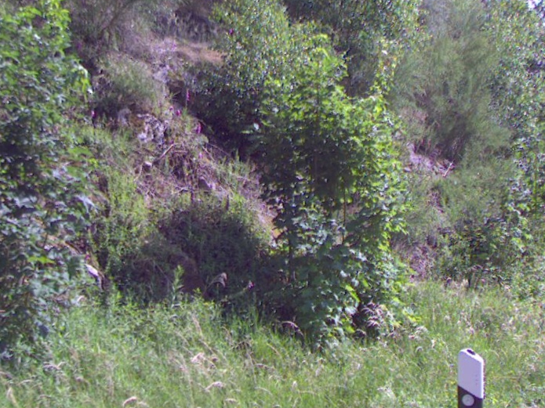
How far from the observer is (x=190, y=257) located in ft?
29.1

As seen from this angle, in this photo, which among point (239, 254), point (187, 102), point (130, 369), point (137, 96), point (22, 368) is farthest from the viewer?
point (187, 102)

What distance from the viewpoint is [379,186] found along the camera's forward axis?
9060 millimetres

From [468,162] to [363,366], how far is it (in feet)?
31.3

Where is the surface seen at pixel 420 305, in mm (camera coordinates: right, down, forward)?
(1876, 1266, 10355)

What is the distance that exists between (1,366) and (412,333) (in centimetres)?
511

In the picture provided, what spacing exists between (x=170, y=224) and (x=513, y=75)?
36.2ft

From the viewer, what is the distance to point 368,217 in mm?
9170

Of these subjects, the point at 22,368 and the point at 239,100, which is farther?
the point at 239,100

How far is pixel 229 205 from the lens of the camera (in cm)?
1025

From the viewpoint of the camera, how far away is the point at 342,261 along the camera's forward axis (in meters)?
8.83

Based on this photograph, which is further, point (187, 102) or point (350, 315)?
point (187, 102)

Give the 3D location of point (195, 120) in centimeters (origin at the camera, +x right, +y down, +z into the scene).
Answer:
(-114, -118, 1148)

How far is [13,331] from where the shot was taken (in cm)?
651

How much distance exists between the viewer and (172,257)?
876 centimetres

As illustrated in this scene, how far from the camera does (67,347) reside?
6.21m

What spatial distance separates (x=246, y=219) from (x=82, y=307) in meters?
3.88

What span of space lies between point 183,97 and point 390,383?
6.21m

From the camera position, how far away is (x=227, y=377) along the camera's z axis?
6.74m

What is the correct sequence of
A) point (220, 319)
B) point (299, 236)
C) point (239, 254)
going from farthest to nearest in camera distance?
point (239, 254) > point (299, 236) > point (220, 319)

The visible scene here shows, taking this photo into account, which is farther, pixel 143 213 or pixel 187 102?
pixel 187 102

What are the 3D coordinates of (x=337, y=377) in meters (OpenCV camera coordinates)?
(0.57, 1.49, 6.99)

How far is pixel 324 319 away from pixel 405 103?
794 centimetres
